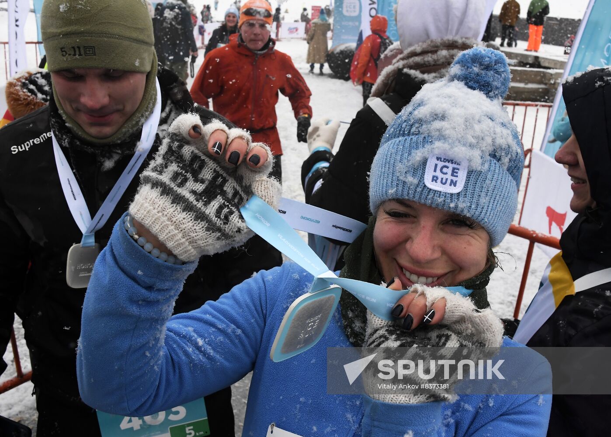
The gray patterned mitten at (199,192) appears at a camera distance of 0.84 m.
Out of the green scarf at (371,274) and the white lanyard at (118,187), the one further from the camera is the white lanyard.
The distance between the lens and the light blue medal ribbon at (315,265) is 0.86 m.
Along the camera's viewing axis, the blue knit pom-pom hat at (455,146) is 0.94 m out.
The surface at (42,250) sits 1.21 m from the camera.
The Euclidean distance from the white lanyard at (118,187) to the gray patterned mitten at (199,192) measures 0.41 m.
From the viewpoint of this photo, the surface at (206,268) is 1.33 m away.
